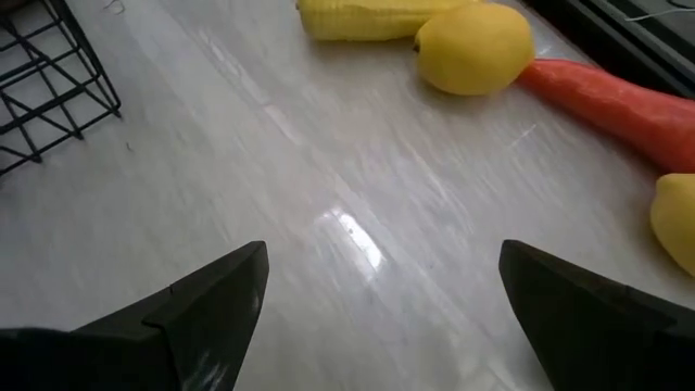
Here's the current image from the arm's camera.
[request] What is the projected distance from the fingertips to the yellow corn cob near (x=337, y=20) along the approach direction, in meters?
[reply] 0.151 meters
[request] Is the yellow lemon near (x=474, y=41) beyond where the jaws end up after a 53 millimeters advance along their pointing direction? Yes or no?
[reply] Yes
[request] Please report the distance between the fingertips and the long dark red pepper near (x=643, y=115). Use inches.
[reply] 8.2 inches
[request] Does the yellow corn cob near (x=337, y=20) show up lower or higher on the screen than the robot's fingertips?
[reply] Higher
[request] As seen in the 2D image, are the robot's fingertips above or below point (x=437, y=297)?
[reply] Above
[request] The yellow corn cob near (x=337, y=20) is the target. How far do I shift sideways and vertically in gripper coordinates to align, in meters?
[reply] 0.018 meters to the left and 0.082 meters up
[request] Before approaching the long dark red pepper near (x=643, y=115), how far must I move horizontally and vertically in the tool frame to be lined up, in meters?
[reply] 0.167 meters to the right and 0.028 meters up
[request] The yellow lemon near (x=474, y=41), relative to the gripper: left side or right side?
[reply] Right
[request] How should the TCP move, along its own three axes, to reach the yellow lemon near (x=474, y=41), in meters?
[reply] 0.058 meters to the right, 0.068 meters up and 0.117 meters forward
